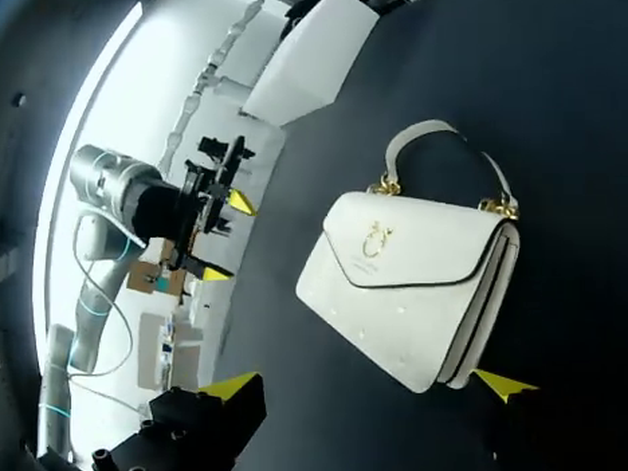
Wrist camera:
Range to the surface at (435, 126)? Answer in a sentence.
The camera's distance to the surface at (435, 126) comes out to 11.1 inches.

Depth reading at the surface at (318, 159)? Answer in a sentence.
The surface at (318, 159) is at a depth of 20.9 inches.

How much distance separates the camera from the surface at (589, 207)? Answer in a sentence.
From the lens, the surface at (589, 207) is about 5.1 inches away.

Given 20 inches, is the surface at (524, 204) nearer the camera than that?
Yes

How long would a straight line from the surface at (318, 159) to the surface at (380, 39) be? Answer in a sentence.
The segment joining the surface at (318, 159) and the surface at (380, 39) has a length of 12.4 inches.

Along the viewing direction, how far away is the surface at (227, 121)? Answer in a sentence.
The z-distance from the camera to the surface at (227, 121) is 105.4 inches.

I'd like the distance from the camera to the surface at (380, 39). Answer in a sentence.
The z-distance from the camera to the surface at (380, 39) is 20.0 inches.

